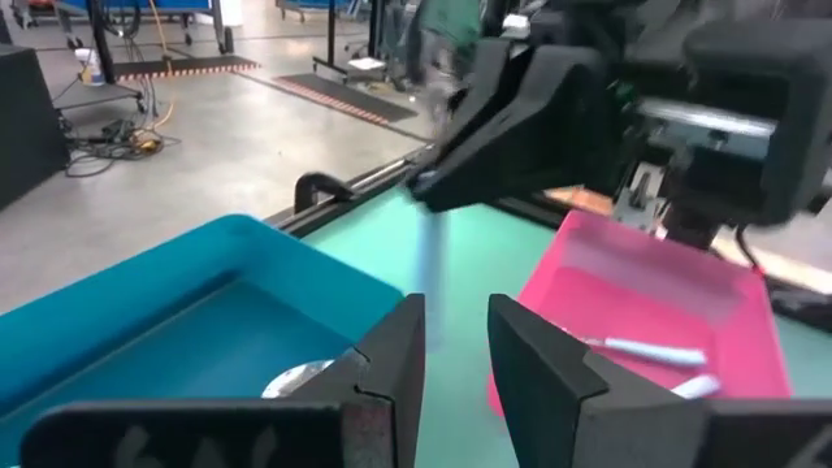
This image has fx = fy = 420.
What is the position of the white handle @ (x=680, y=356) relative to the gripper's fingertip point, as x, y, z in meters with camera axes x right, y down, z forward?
(0.219, 0.085, 0.256)

